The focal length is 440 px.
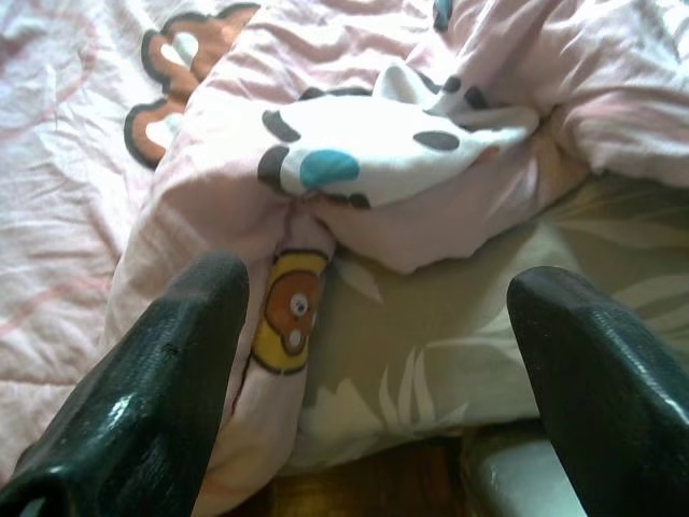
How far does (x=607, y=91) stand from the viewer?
212 mm

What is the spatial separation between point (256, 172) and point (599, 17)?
19.5 cm

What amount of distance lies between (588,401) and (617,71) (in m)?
0.206

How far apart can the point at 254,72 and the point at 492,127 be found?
169 millimetres

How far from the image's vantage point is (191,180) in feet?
0.682

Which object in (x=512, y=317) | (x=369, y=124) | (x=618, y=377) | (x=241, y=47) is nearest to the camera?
(x=618, y=377)

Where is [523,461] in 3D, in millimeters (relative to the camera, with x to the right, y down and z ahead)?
(111, 126, 264)

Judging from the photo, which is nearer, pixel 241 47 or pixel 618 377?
pixel 618 377

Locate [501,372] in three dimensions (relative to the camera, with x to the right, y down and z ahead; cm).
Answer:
(9.7, 7.0, 26.5)

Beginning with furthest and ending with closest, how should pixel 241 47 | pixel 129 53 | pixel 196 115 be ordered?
pixel 129 53
pixel 241 47
pixel 196 115

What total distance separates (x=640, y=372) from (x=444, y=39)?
0.983 feet

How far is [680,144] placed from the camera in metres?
0.205

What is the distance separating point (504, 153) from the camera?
0.829 ft

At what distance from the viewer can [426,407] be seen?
0.274 meters

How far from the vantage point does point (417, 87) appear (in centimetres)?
28.4

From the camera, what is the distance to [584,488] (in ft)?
0.239

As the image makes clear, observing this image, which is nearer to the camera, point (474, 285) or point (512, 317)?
point (512, 317)

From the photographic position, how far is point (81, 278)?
0.991ft

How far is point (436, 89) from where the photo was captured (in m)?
0.279

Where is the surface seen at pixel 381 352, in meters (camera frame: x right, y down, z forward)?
(0.024, 0.060, 0.274)

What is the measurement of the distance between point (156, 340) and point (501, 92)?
0.873 ft

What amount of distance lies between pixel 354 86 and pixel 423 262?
0.139 metres

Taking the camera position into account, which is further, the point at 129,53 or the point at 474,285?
the point at 129,53
